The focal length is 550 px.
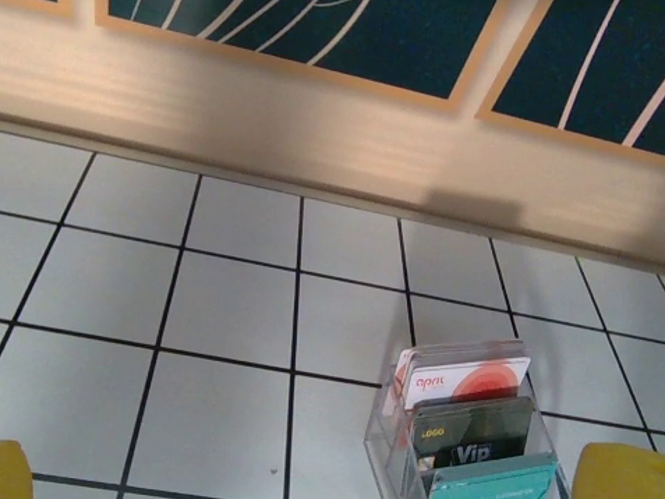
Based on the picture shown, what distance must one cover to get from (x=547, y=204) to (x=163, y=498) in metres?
0.478

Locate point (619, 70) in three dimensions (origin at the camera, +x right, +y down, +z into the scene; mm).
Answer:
(250, -156, 502)

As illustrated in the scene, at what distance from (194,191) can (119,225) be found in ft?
0.266

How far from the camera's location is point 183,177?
511 millimetres

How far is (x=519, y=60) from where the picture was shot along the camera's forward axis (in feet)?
1.621

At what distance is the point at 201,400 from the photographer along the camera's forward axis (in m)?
0.365

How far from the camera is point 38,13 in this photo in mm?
452

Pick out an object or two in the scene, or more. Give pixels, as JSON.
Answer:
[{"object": "clear card stand", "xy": [463, 482]}]

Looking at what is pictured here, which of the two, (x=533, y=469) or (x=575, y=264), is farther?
(x=575, y=264)

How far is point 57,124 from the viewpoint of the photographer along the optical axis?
522mm

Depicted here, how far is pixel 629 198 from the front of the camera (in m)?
0.600

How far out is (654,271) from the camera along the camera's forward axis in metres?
0.625

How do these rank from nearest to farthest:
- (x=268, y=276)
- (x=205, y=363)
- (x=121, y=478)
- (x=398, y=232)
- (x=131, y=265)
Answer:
1. (x=121, y=478)
2. (x=205, y=363)
3. (x=131, y=265)
4. (x=268, y=276)
5. (x=398, y=232)

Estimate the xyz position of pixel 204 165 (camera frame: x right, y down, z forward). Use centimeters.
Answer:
(-12.9, -8.4, 54.8)

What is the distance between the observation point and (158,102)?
0.510 meters

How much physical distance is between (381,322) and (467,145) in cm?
20.7

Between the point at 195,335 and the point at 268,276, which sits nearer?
the point at 195,335

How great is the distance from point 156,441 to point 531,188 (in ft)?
1.458
